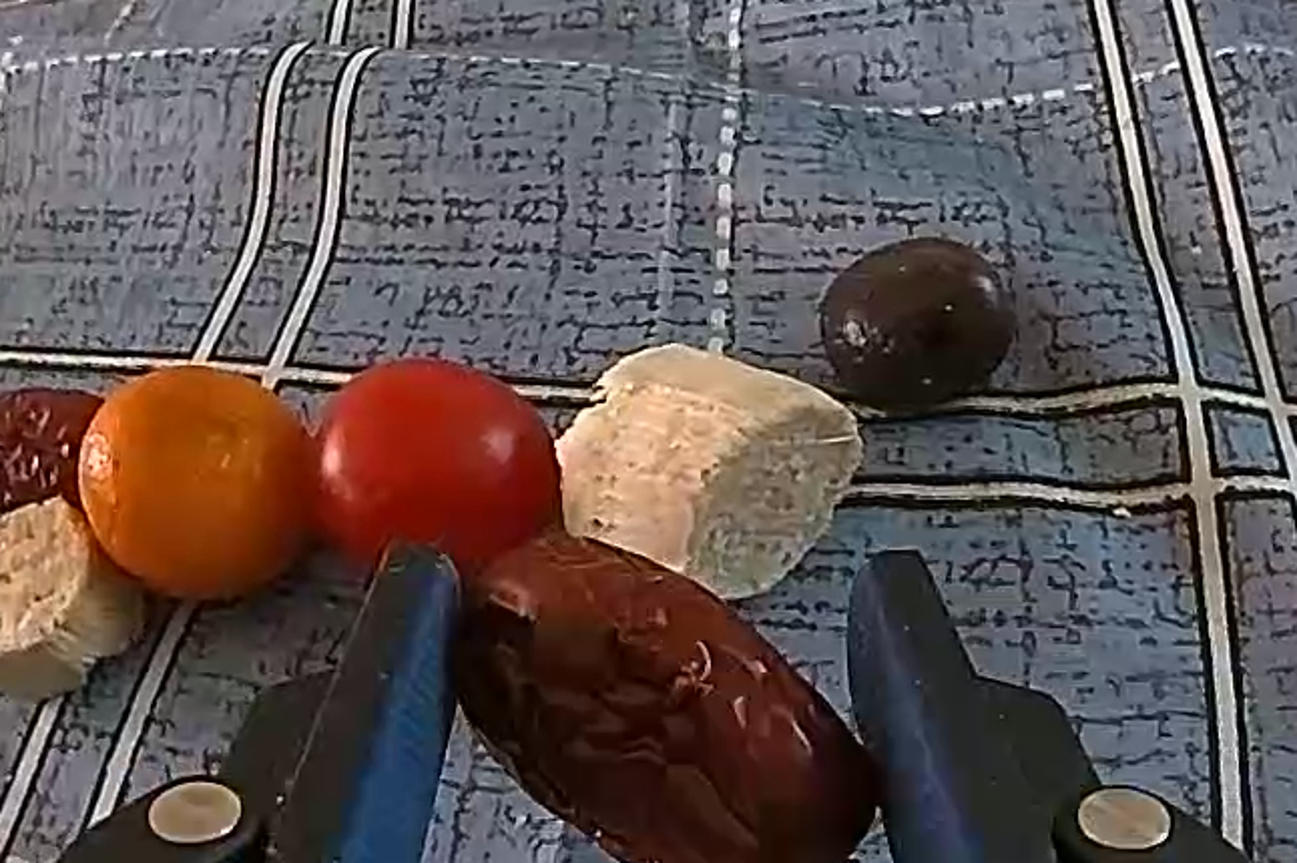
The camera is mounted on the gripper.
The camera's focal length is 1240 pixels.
Q1. Suppose the dark round fruit at x=914, y=328 and the large red date at x=601, y=673 trade spots. Would the dark round fruit at x=914, y=328 then be the one farther left in the image? Return JSON.
A1. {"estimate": "yes"}

Q2. Dragging the mouse pointer from the dark round fruit at x=914, y=328 to the large red date at x=601, y=673 in this image, which way would it move, right or left? Return JSON.
A2. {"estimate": "left"}

